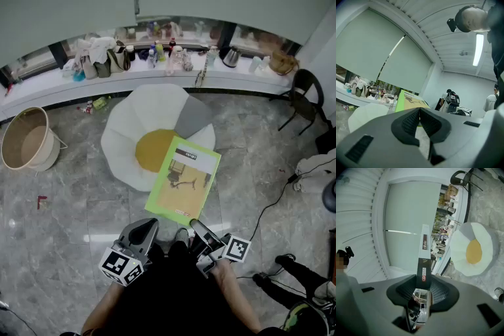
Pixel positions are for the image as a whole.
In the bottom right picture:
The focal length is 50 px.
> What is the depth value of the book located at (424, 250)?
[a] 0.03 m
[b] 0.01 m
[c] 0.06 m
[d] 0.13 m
d
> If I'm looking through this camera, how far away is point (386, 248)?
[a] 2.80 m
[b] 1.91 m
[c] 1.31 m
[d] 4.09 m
b
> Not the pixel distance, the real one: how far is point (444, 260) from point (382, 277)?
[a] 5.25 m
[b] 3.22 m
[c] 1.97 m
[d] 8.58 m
b
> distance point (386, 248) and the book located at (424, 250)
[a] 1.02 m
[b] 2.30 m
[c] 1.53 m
b
